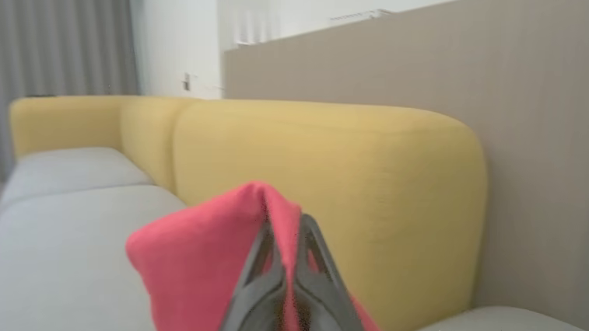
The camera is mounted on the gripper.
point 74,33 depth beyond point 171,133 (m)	1.606
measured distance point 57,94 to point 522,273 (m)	3.509
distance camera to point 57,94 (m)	3.133
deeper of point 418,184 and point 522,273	point 522,273
